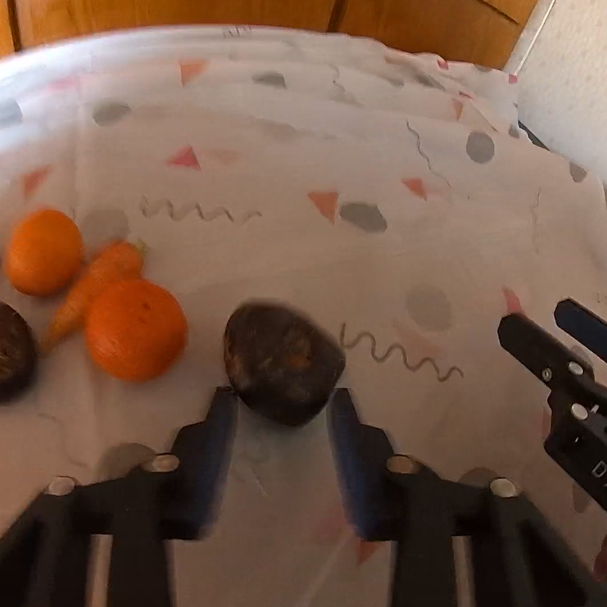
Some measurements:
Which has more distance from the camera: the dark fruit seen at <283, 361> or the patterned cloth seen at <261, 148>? The patterned cloth is more distant.
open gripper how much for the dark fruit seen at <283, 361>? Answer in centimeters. Best guess: 4 cm.
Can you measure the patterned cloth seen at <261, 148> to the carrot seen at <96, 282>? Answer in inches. They're about 6 in apart.
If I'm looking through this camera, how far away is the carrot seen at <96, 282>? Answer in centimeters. Roughly 13 cm from the viewpoint.
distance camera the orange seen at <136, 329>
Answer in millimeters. I'd estimate 110 mm.
